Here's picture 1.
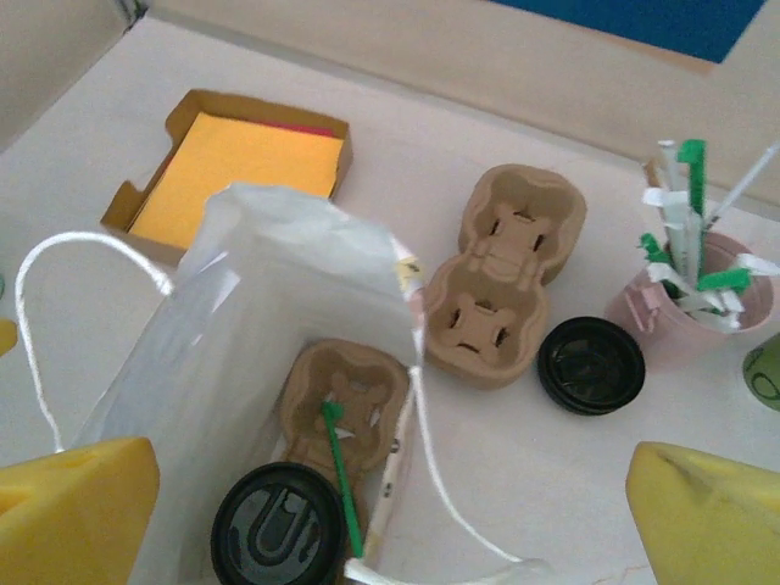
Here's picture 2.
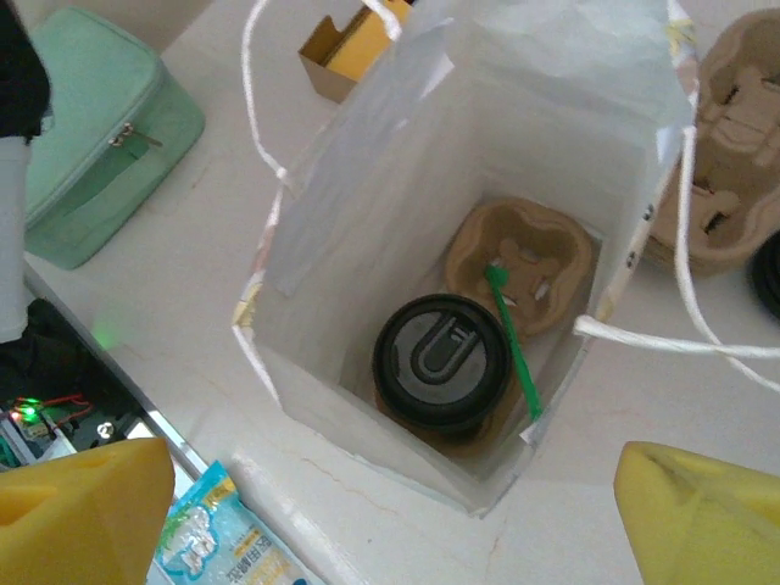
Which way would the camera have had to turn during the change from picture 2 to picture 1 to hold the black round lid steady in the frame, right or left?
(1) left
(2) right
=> (2) right
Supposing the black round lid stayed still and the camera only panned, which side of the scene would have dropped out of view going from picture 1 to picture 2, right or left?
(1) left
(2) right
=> (1) left
